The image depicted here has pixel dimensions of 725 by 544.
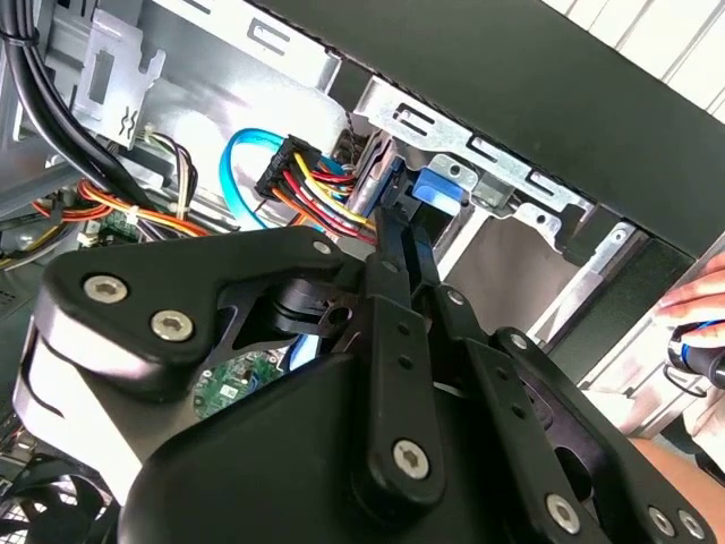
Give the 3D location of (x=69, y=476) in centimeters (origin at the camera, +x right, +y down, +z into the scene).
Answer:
(-23.1, 16.4, 35.1)

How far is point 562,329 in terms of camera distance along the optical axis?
163 millimetres

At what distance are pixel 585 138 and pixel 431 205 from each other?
0.054 meters

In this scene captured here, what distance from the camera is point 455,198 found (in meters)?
0.151

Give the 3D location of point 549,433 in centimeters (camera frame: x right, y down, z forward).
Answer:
(4.3, 3.8, 10.3)

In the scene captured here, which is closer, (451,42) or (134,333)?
(134,333)

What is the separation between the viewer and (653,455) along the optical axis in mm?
393

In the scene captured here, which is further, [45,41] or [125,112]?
[45,41]

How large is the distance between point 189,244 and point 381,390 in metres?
0.048

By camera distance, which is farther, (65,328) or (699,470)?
(699,470)

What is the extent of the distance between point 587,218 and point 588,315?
0.114 feet

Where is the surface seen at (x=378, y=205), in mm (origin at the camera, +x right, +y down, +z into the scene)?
(6, -24, 167)

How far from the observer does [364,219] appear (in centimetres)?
16.9

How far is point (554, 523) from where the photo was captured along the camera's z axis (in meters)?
0.062

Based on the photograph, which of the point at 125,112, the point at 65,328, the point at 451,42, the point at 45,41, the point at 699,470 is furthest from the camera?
the point at 699,470

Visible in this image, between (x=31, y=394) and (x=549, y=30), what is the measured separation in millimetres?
143

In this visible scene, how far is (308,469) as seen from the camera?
0.064 metres

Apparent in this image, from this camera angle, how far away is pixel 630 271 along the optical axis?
14.8 centimetres

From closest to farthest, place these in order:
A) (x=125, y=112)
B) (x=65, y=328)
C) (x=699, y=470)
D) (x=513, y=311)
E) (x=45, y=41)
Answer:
(x=65, y=328) < (x=513, y=311) < (x=125, y=112) < (x=45, y=41) < (x=699, y=470)

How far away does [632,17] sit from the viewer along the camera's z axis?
27.1 centimetres

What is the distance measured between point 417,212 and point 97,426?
0.402ft

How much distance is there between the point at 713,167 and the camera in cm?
13.2

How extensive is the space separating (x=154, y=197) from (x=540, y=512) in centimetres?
31.0
